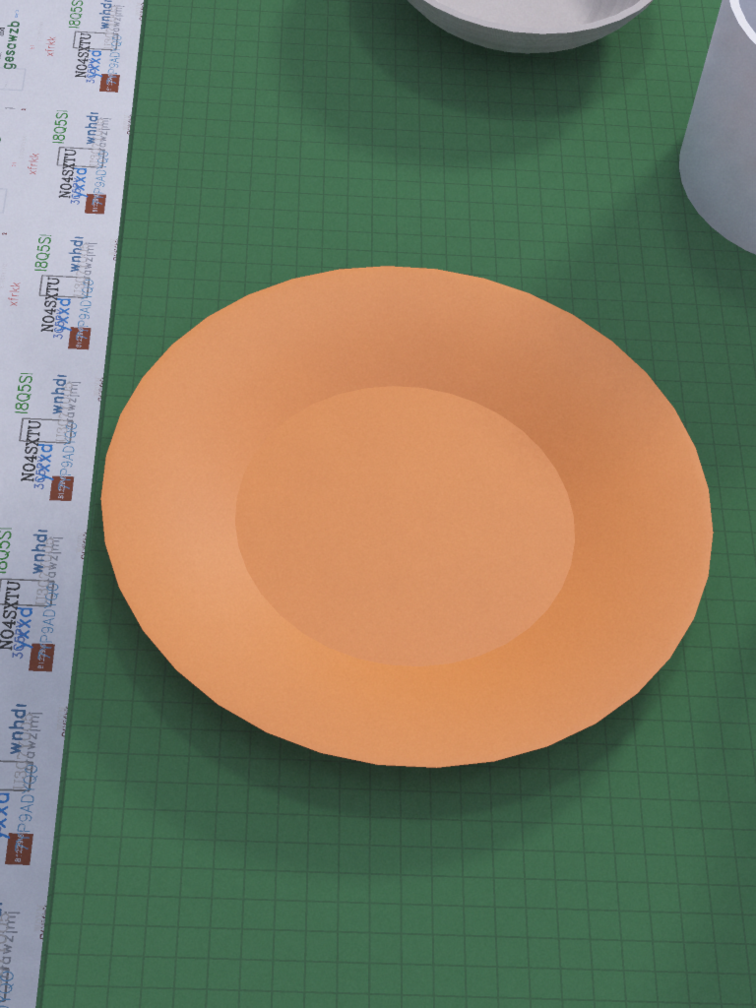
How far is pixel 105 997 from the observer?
50.8 cm

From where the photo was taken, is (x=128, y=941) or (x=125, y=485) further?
(x=125, y=485)

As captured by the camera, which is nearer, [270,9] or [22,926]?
[270,9]

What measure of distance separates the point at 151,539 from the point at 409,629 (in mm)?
82

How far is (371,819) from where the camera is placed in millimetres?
544

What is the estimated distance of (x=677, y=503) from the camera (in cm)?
59.6

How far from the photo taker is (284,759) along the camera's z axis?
55.3 centimetres

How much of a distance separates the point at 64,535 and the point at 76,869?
3.510 feet

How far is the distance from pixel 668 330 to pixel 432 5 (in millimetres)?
149

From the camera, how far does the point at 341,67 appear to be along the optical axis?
2.368 feet

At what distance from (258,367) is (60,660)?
93.2cm

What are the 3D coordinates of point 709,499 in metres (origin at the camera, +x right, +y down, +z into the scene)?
(0.102, -0.001, 0.596)

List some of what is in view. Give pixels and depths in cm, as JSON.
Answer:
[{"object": "plate", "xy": [407, 516], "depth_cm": 60.0}]

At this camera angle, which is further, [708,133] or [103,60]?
[103,60]

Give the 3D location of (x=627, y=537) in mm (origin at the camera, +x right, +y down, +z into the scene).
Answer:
(77, 10, 594)

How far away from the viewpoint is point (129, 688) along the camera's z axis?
562 mm

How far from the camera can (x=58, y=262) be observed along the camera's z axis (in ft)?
5.748

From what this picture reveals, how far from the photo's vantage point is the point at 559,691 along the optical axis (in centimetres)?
55.6
